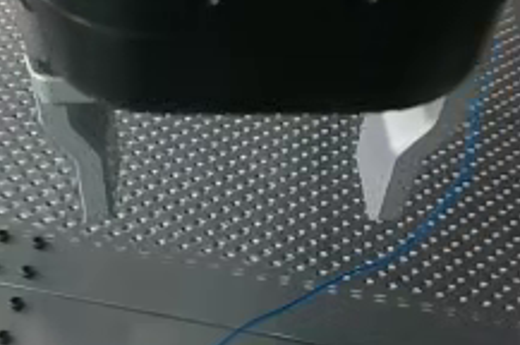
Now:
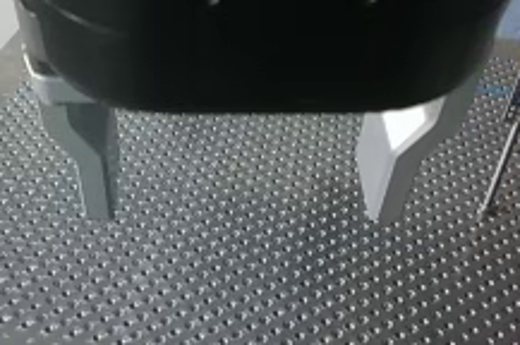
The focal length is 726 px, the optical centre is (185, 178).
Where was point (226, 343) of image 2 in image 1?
[143, 222]
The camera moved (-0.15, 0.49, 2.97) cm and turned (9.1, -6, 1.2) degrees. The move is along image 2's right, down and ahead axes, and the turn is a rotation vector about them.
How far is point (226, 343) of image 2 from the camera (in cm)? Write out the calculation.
Match in image 1: (143, 222)
Lens distortion: small
With the camera's turn undone = (143, 222) rotated by (-9.1, 6, -1.2) degrees = (221, 340)
Parallax in x = 221 − 226 = -5 px, too small to triangulate
Depth ≈ 58.5 cm
